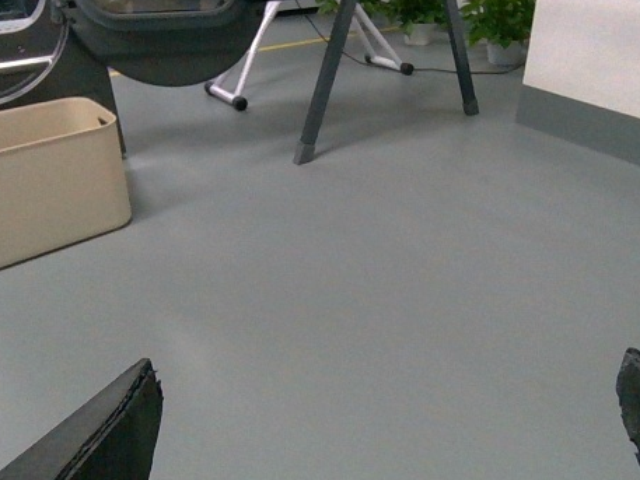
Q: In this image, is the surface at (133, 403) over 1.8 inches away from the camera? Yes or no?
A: Yes.
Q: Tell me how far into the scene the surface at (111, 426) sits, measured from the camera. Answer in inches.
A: 3.2
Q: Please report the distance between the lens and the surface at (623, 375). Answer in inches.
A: 3.8
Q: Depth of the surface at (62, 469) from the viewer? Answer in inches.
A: 2.8
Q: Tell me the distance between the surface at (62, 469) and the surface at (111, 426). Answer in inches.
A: 0.4
